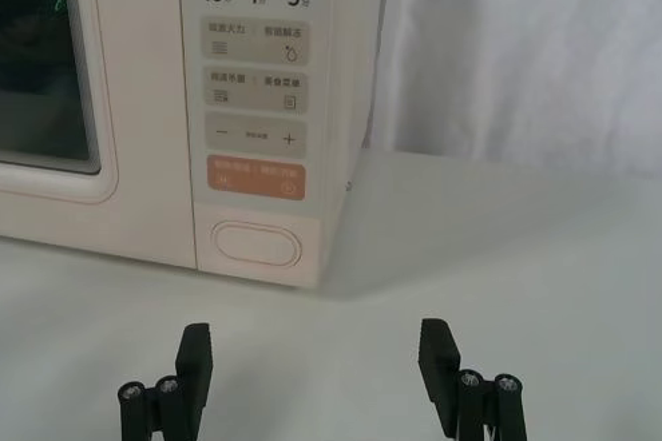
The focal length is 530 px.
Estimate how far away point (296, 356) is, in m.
0.300
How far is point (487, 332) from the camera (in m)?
0.322
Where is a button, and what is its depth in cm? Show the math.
Pixel: (245, 242)
Edges: (212, 237), (300, 249)
Apparent size = sqrt((300 - 212)^2 + (249 - 237)^2) = 89 px
Physical size ≈ 5.6 cm
Distance = focal length * physical size / apparent size = 530 * 5.6 / 89 = 33.3 cm
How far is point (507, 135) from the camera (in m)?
0.609
